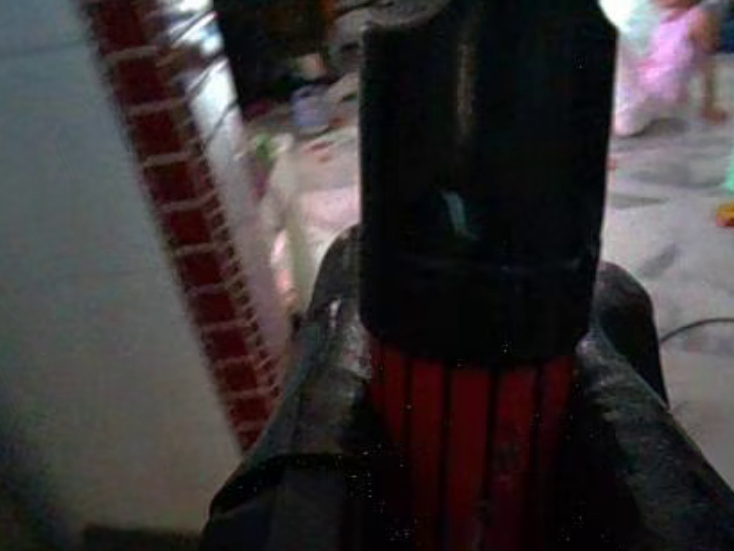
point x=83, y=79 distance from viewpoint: 69.8 cm.
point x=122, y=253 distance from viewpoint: 79.4 cm.
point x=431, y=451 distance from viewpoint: 6.6 cm.
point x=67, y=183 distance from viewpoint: 75.6 cm.
